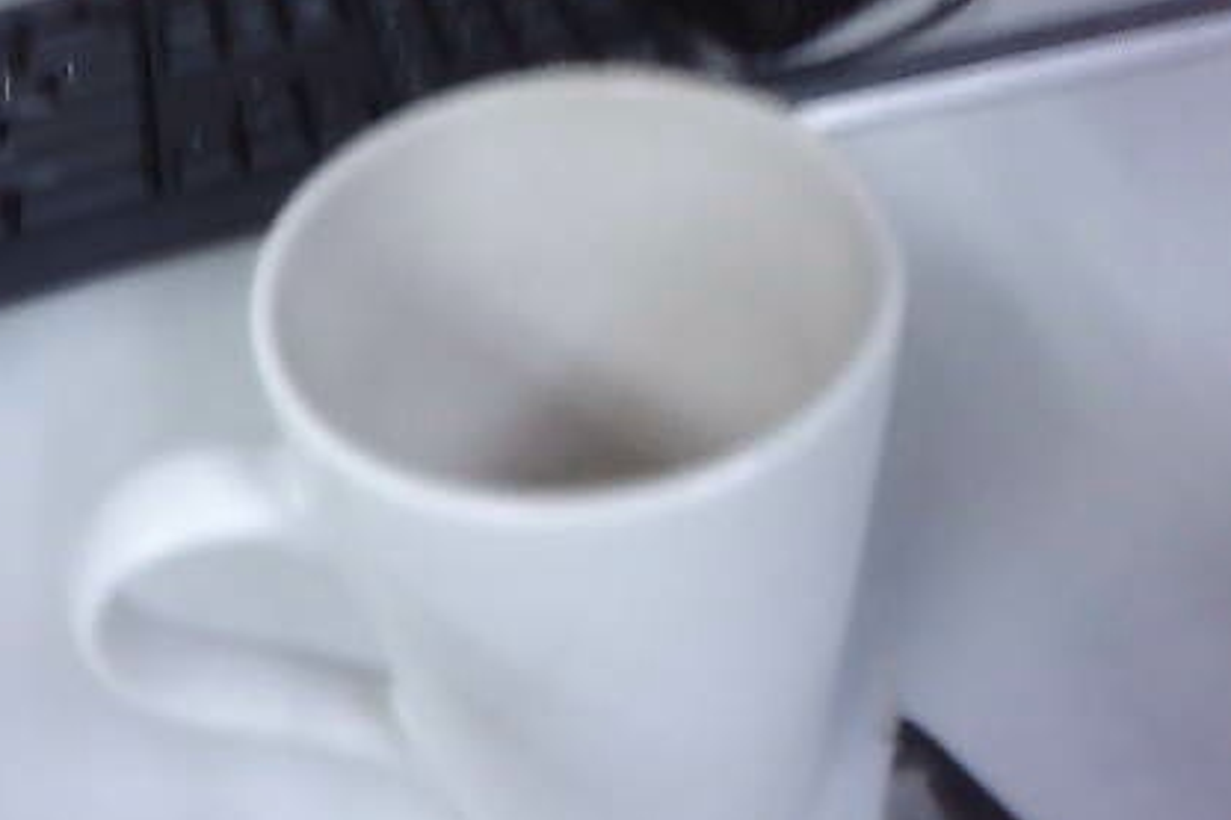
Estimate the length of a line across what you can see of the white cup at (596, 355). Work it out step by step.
Actual size: about 12.4 cm
Edges: (403, 761), (726, 85)
Size in pixels = sqrt((726 - 403)^2 + (761 - 85)^2) = 749 px
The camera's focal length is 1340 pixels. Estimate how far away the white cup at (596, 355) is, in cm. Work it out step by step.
Distance = focal length * actual size / size in pixels = 1340 * 12.4 / 749 = 22.2 cm
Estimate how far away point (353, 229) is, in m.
0.195
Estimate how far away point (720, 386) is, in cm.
22.0
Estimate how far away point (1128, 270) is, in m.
0.329
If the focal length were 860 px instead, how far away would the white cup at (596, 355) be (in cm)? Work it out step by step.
Distance = focal length * actual size / size in pixels = 860 * 12.4 / 749 = 14.2 cm
